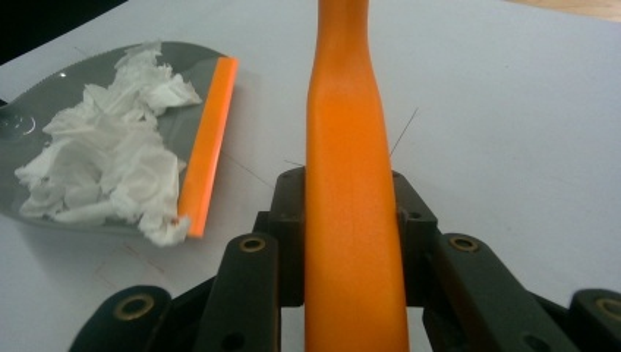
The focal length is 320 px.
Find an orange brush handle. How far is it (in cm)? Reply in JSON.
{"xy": [355, 295], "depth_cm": 7.0}
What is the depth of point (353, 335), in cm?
6.7
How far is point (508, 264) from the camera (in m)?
0.170
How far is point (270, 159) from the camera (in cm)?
23.8
